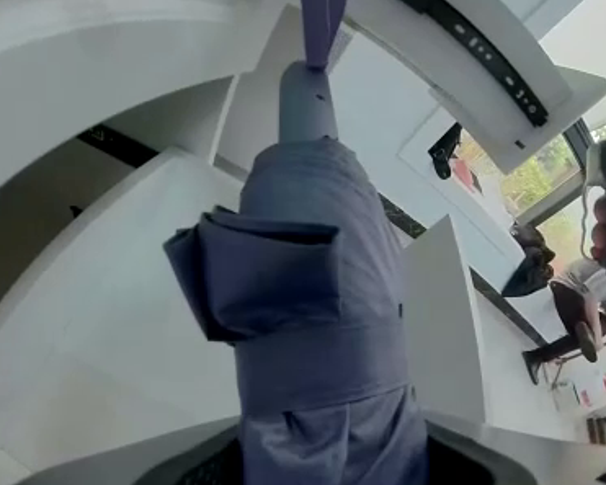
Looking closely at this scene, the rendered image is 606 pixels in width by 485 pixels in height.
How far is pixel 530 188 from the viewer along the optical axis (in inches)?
46.05

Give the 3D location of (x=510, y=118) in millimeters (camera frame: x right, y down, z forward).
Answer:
(190, -129, 186)

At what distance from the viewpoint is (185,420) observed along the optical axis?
17.8 cm

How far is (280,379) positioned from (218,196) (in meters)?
0.238

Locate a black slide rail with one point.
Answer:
(456, 30)

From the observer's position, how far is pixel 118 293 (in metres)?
0.218

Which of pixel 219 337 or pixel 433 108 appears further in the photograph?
pixel 433 108

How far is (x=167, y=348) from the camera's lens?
0.690 feet

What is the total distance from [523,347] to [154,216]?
7.647 ft

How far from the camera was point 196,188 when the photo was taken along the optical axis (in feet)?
0.875

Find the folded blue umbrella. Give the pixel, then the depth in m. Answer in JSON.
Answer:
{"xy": [316, 288], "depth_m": 0.069}

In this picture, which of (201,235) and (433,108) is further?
(433,108)

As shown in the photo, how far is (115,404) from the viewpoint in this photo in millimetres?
161

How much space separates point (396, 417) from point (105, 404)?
9.55 inches

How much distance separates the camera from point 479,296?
1.386 meters

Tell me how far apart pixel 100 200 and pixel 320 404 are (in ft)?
0.763

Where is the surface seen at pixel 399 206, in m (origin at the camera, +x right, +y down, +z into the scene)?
(0.465, -0.187, 1.171)

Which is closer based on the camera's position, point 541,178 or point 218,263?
point 218,263

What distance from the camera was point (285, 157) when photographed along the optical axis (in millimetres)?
99
